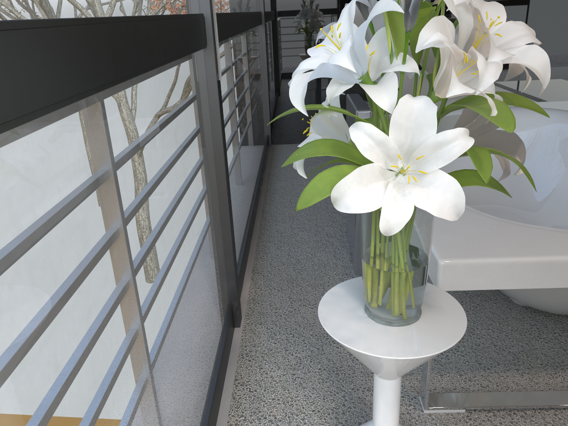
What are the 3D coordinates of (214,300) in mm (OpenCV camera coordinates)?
(-334, 449, 2378)

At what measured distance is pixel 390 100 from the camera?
764 mm

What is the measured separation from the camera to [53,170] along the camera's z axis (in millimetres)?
1757

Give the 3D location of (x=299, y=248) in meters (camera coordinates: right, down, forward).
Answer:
(0.08, 0.20, 2.40)

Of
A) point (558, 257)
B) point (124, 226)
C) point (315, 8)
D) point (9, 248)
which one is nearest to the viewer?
point (558, 257)

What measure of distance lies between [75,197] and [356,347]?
3.04 meters

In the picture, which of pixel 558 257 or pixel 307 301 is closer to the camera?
pixel 558 257

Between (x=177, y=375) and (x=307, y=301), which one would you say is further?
(x=177, y=375)

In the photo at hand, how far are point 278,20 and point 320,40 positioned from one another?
0.37 meters

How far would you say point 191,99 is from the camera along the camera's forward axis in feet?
8.26

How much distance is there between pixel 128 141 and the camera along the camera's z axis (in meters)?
8.11

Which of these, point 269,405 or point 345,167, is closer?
point 345,167

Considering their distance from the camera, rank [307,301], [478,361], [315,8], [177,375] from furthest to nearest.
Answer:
[315,8], [177,375], [307,301], [478,361]

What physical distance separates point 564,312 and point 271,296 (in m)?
1.06

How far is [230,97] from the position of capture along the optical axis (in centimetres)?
290

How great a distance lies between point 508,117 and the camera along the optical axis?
2.34 ft

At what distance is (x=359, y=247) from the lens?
2.08 m

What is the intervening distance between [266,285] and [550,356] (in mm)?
1073

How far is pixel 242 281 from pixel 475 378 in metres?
0.97

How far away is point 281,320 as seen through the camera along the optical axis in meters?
1.85

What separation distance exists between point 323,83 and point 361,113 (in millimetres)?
2312

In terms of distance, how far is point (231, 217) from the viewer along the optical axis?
5.54 ft

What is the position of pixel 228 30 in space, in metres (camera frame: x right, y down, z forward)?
(-0.22, -0.70, 1.92)
